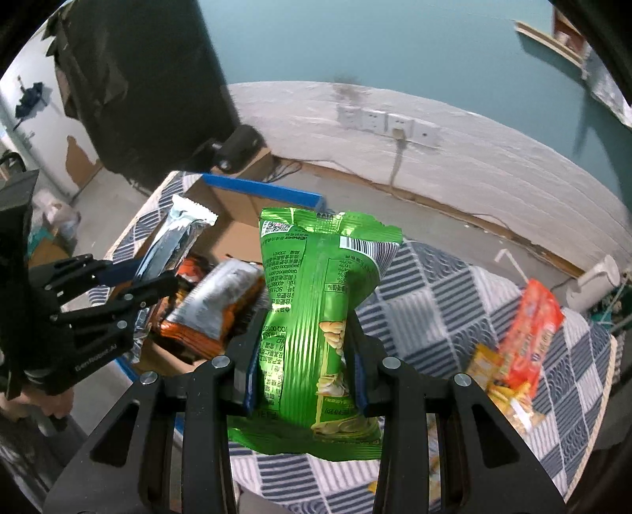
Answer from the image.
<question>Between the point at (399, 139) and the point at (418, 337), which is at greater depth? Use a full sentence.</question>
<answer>Checking the point at (399, 139) against the point at (418, 337), the farther from the camera turns out to be the point at (399, 139).</answer>
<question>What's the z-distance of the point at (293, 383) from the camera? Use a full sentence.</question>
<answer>The distance between the camera and the point at (293, 383) comes out to 3.1 inches.</answer>
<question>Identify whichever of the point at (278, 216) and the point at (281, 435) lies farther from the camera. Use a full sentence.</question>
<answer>Between the point at (278, 216) and the point at (281, 435), the object deeper in the scene is the point at (278, 216).</answer>
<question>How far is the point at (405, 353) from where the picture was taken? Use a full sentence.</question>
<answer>The photo places the point at (405, 353) at a depth of 10.6 inches.</answer>
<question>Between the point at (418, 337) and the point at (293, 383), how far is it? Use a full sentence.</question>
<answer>The vector from the point at (293, 383) to the point at (418, 337) has a length of 10.0 inches.</answer>
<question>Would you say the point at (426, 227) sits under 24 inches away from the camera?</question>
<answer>No.</answer>
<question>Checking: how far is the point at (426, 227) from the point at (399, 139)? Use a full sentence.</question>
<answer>The distance of the point at (426, 227) from the point at (399, 139) is about 12.6 inches.</answer>
